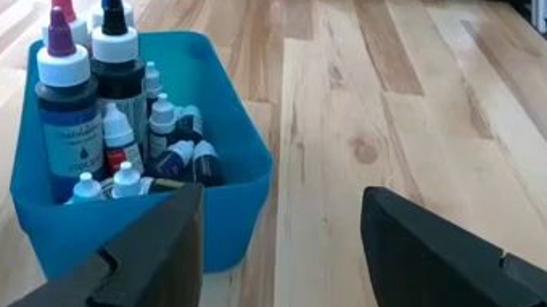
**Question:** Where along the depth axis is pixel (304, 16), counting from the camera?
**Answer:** The camera is 0.630 m from pixel (304, 16).

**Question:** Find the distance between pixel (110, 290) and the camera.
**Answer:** Maybe 0.064 m.

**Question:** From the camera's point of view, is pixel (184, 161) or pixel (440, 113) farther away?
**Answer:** That would be pixel (440, 113).

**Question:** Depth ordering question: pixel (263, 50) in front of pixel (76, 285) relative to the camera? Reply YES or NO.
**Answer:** NO

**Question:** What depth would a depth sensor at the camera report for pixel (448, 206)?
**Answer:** Maybe 0.361 m.

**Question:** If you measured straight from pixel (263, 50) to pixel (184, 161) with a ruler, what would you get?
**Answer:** Estimated: 0.253 m.

